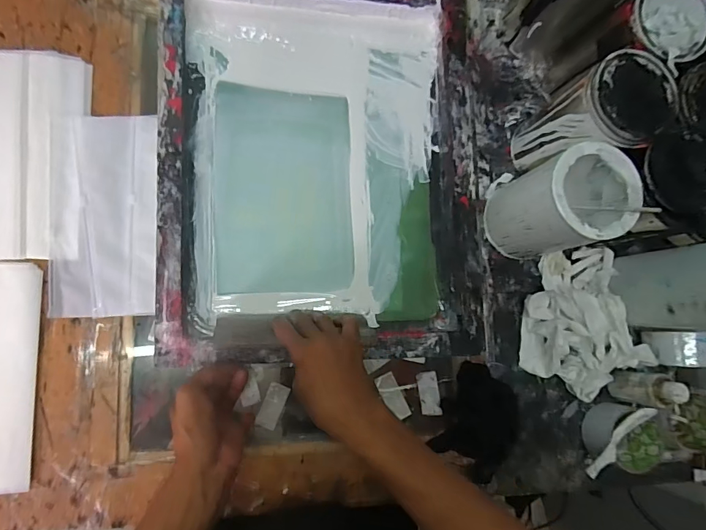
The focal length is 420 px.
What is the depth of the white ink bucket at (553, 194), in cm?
53.5
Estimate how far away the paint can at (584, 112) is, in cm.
53.9
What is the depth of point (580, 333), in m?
0.539
